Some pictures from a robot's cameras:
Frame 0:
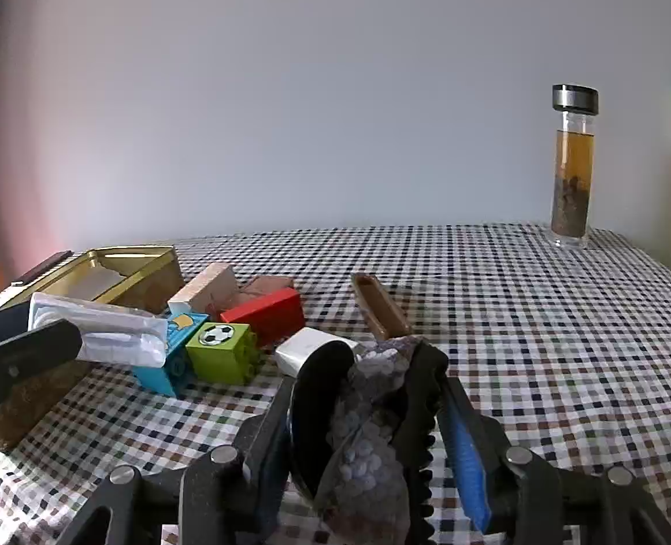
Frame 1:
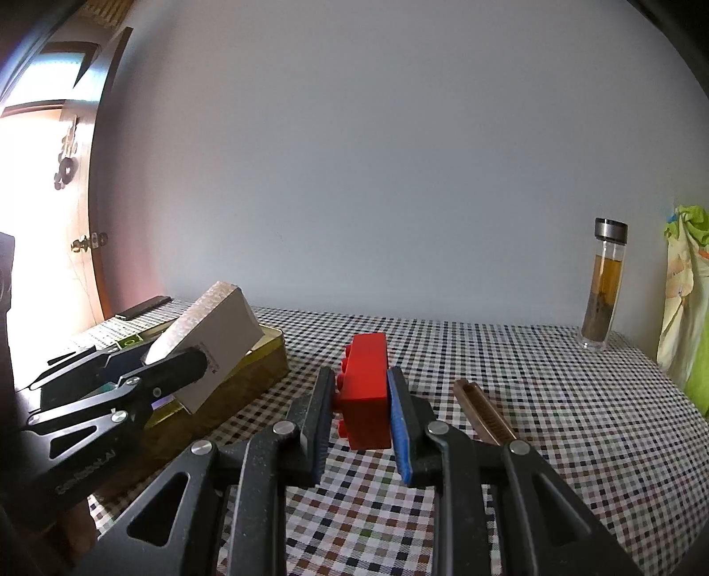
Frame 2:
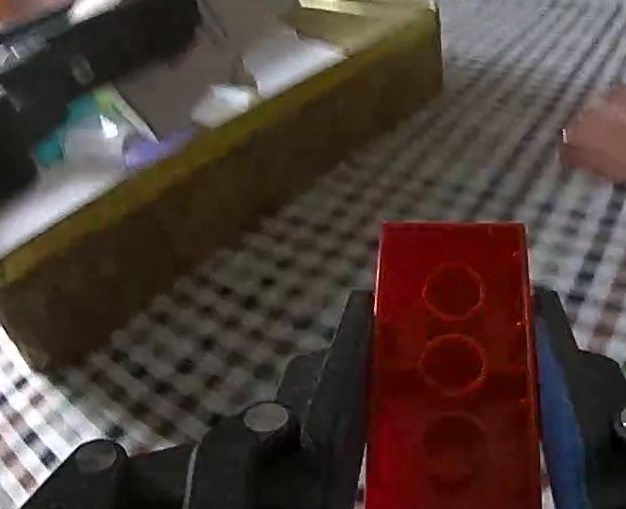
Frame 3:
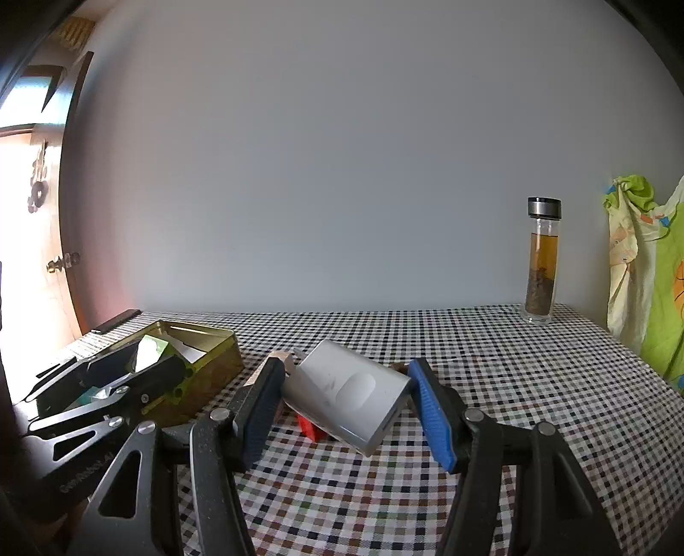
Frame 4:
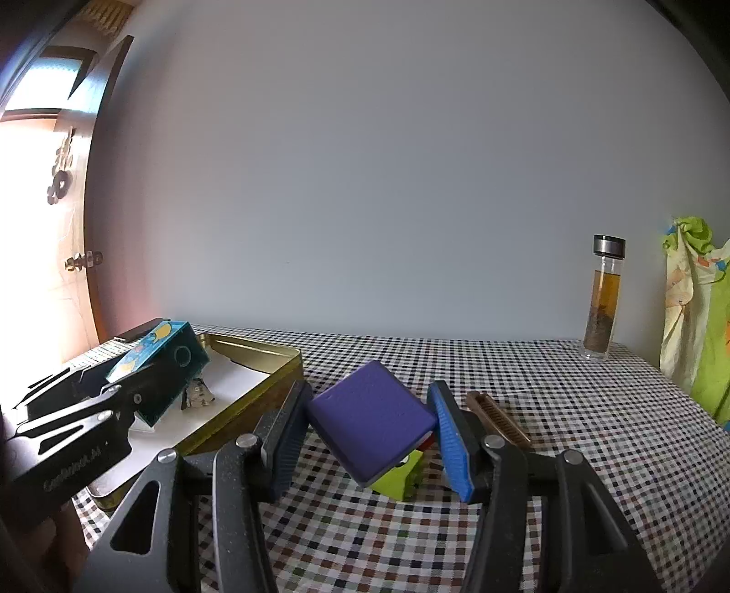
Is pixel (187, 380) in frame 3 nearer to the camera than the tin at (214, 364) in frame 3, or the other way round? Pixel (187, 380) in frame 3.
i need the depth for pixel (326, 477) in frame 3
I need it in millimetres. 164 millimetres.
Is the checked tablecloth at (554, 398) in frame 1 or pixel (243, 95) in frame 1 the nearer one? The checked tablecloth at (554, 398) in frame 1.
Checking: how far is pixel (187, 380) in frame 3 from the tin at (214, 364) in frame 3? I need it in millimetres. 142 millimetres.
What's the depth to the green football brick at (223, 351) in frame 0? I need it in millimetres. 214 millimetres.
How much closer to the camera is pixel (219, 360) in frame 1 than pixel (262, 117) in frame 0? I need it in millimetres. 348 millimetres.
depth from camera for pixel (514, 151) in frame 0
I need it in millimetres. 443 millimetres.
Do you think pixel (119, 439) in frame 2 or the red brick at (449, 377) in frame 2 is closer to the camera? The red brick at (449, 377) in frame 2.
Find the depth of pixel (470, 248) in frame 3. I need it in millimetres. 440 millimetres.
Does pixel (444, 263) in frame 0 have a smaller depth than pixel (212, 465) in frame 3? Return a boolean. False
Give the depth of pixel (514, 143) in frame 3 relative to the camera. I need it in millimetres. 361 millimetres.
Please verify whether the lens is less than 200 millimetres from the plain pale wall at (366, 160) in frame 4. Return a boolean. False
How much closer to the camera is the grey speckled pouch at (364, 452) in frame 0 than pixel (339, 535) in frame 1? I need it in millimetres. 45 millimetres.
